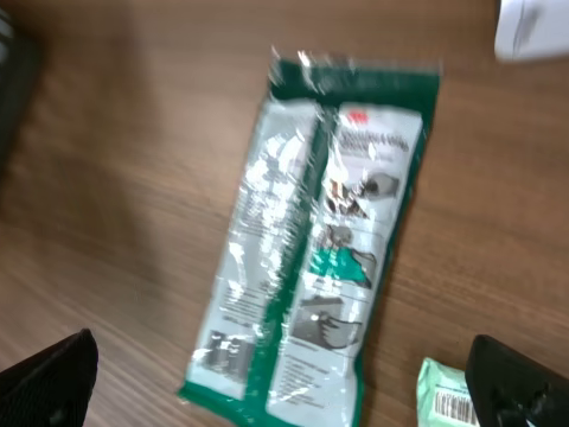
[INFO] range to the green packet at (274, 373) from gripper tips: 20 cm
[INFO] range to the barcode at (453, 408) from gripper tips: 19 cm
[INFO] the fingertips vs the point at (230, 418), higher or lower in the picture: higher
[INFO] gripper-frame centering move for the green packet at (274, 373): left by 1 cm and down by 15 cm
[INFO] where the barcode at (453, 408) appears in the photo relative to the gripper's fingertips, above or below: below
